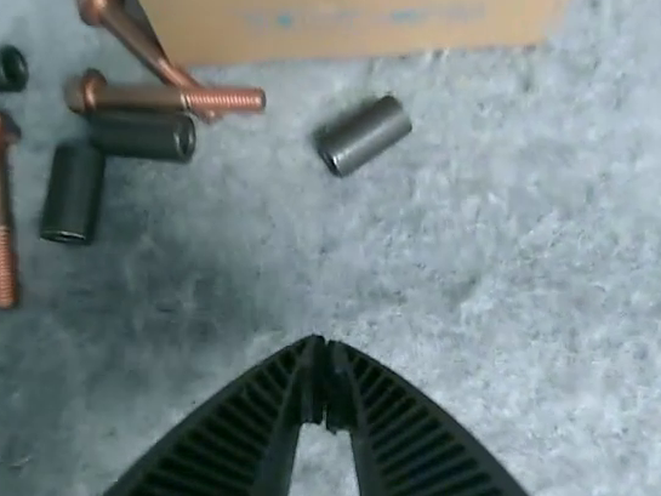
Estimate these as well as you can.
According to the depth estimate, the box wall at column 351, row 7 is 19.2cm from the camera.
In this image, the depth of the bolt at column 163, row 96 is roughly 20.8cm.
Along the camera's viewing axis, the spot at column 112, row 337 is 19.9cm out.
